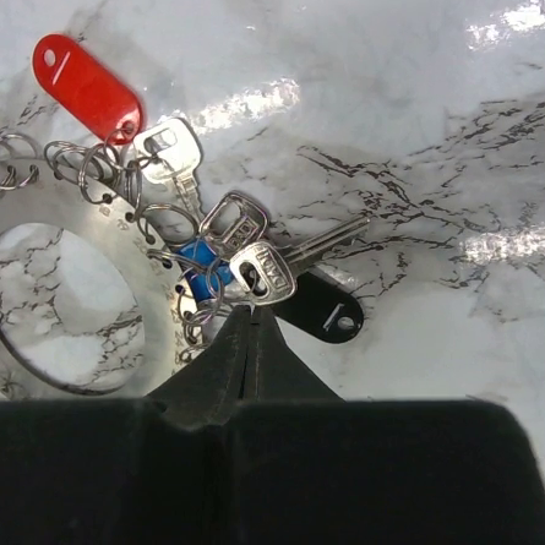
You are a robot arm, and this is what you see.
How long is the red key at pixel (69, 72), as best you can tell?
49 millimeters

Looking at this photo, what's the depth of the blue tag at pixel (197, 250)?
187 millimeters

